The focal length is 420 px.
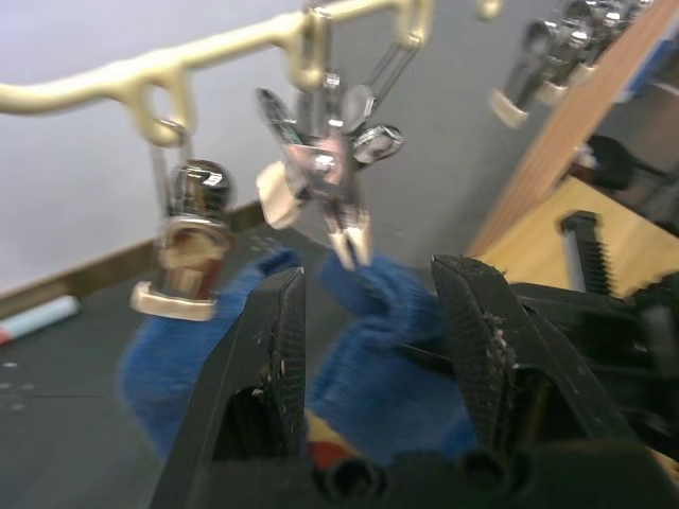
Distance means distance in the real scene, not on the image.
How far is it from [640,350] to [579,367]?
0.280 ft

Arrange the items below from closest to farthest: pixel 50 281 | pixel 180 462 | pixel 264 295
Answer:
pixel 180 462
pixel 264 295
pixel 50 281

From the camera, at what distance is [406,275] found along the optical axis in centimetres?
12.6

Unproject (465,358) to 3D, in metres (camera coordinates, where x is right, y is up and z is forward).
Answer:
(0.024, -0.022, 0.083)

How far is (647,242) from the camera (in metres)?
0.520

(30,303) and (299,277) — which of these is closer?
(299,277)

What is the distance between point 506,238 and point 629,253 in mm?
165

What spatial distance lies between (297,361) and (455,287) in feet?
0.121

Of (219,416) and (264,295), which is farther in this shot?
(264,295)

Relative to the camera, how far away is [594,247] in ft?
0.508

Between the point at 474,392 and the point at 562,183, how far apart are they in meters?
0.583

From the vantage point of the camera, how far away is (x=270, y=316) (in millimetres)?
79

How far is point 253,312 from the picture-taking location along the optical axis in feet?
0.265

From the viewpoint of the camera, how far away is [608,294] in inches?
5.77

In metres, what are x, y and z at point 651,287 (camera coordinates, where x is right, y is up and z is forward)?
(0.097, -0.012, 0.129)

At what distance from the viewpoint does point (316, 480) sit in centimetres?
5.3

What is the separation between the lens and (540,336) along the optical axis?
7.1 cm

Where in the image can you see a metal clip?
[328, 175]
